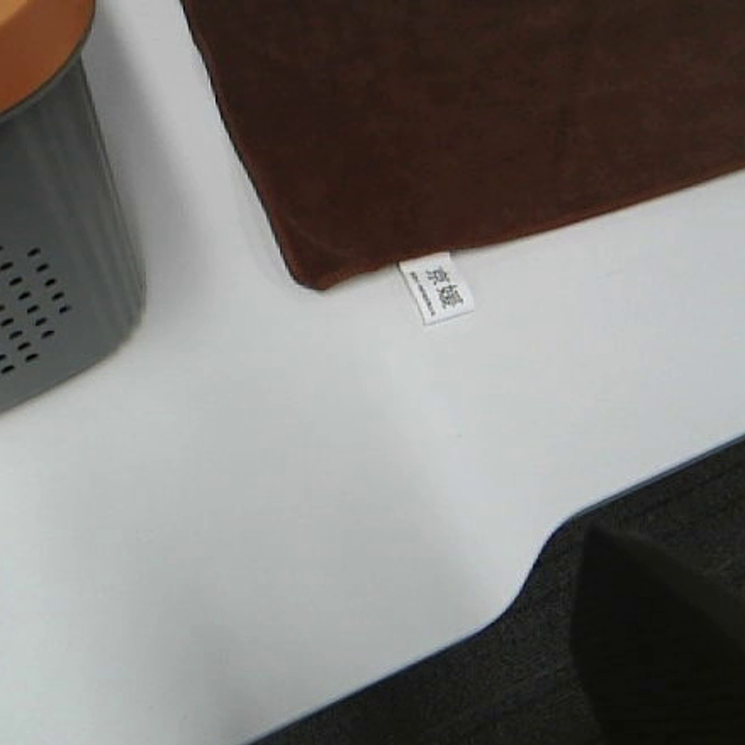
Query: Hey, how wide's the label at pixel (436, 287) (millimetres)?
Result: 25 millimetres
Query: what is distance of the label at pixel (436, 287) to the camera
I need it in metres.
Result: 0.396 metres
